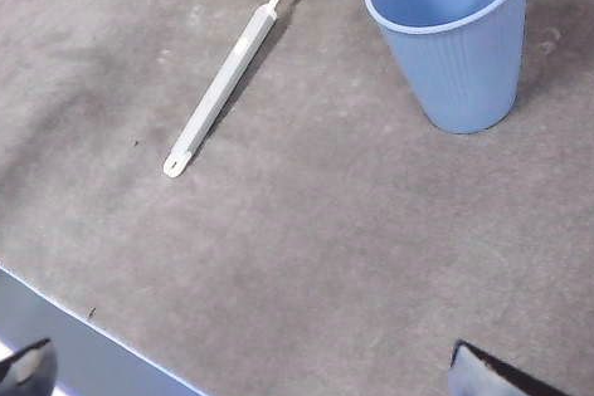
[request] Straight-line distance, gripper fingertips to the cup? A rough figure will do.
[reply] 11 in
